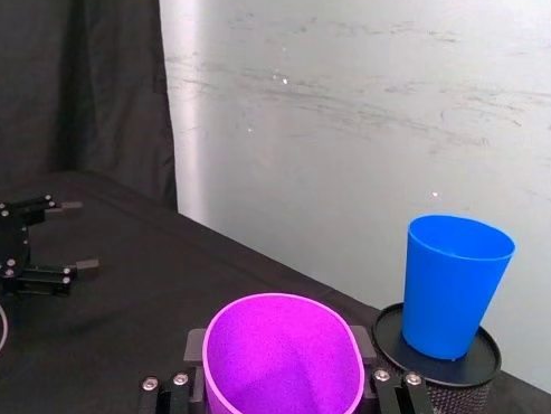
Input: Depth of the surface at [87, 365] from the viewer?
Output: 389 mm
Input: Please tell me the depth of the surface at [290, 10] as seen from the camera.
Output: 805 mm
Input: Depth check: is the surface at [407, 337] in front of the surface at [332, 232] from the camera's point of view? Answer yes or no.
Output: Yes
Input: what depth is the surface at [88, 84] at
Output: 856 mm
Input: What depth would a depth sensor at the camera report for the surface at [363, 99]?
Output: 767 mm
Input: What's the z-distance of the surface at [66, 45] from the camera?
Output: 775 mm
Input: Find the real distance, not the image one, between the surface at [87, 365] and the surface at [363, 99].
Output: 596 mm
